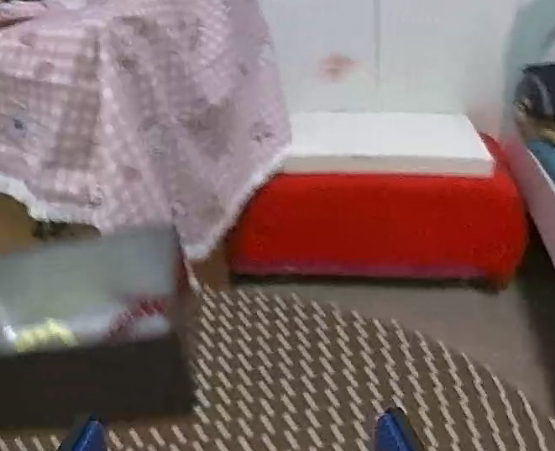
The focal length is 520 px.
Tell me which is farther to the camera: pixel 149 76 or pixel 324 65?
pixel 324 65

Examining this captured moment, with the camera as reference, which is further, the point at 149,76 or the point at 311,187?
the point at 311,187

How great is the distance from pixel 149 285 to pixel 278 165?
3.158 feet

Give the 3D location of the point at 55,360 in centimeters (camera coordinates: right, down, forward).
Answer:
(-10.7, 6.4, 23.0)

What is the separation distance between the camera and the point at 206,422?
263 mm

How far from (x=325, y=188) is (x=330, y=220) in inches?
3.51

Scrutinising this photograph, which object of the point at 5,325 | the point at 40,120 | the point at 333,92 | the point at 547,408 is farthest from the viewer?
the point at 333,92

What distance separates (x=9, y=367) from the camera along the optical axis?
228mm

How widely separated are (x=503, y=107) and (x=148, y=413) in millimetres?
1451

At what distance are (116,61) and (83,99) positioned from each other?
74 millimetres

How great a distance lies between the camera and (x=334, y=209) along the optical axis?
126.4 centimetres

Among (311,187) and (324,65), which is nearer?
(311,187)

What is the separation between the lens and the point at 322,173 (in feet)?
4.141

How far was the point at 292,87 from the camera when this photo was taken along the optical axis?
1.480 metres

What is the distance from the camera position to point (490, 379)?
0.270 m

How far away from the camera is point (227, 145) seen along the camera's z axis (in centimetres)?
113.9

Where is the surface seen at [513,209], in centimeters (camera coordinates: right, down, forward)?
(58.6, -5.4, 120.1)

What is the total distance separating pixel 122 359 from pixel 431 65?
1377 mm

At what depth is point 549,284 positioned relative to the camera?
4.506ft

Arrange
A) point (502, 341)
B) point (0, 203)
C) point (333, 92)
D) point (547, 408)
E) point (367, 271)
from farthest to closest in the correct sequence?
point (333, 92) > point (367, 271) > point (502, 341) > point (547, 408) > point (0, 203)

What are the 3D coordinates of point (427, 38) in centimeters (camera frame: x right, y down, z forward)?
(42.3, -53.2, 135.4)

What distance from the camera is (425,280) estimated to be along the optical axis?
4.669 feet

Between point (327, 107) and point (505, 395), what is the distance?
1319mm
